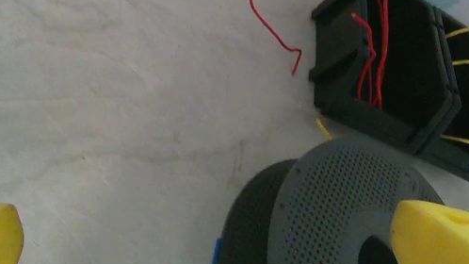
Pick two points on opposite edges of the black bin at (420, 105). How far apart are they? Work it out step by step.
Actual size ≈ 16.7 cm
Edges: (316, 24), (458, 102)
Size in the image = sqrt((458 - 316)^2 + (102 - 24)^2) = 162 px
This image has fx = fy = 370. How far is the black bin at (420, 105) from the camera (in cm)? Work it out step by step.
Depth = focal length * actual size / size in the image = 370 * 16.7 / 162 = 38.1 cm
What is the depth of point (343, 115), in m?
0.35
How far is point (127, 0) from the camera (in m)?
0.34
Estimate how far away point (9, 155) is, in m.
0.24
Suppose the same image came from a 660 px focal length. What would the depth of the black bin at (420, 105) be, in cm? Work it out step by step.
Depth = focal length * actual size / size in the image = 660 * 16.7 / 162 = 68.0 cm
